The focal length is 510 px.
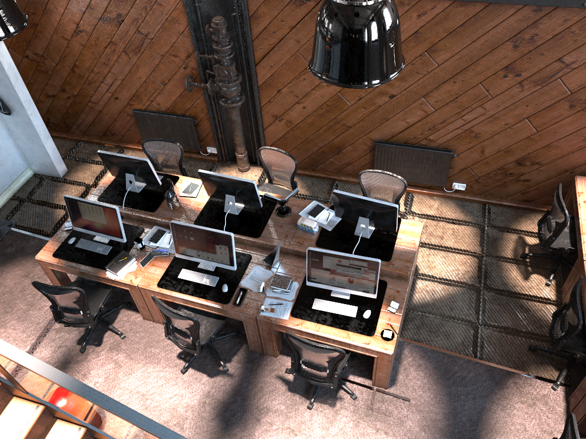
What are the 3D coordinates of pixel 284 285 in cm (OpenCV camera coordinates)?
(-8, 67, 517)

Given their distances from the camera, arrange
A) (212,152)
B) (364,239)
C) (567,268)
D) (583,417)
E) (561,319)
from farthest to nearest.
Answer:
(212,152) → (567,268) → (364,239) → (561,319) → (583,417)

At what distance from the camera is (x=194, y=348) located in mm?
5161

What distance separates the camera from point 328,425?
4.99 meters

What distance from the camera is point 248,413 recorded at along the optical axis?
5123mm

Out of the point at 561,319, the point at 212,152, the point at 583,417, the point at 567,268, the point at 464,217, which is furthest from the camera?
the point at 212,152

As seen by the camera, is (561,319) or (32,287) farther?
(32,287)

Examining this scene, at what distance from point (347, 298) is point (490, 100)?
9.60ft

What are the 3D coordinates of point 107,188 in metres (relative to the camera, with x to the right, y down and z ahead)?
(-2.39, -0.40, 6.54)

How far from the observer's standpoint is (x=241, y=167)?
7690 mm

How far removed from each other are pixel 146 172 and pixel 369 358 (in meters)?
3.41

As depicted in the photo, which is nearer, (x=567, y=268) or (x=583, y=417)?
(x=583, y=417)

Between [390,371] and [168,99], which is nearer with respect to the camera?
[390,371]

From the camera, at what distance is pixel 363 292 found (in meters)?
5.00

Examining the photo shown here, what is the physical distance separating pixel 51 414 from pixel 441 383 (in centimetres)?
363

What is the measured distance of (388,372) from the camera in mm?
4946

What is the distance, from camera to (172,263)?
18.4ft

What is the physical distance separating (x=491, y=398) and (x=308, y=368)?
1891 millimetres

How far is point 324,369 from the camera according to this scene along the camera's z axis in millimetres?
4729

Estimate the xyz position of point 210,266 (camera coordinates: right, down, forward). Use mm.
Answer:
(-898, 513, 5513)

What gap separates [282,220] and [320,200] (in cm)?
139

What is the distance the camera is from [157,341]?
577 centimetres

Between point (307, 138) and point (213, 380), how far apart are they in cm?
351
